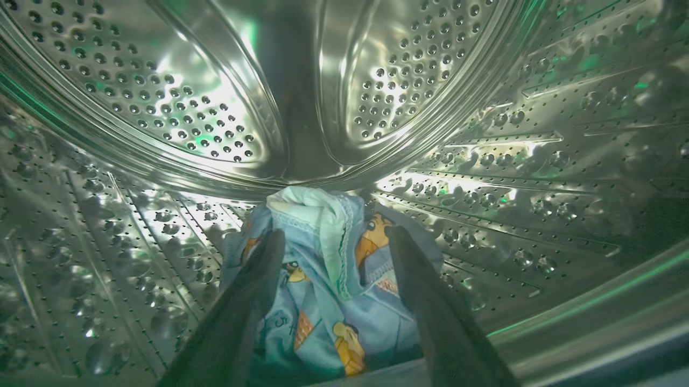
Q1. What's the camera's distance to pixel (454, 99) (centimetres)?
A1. 25.9

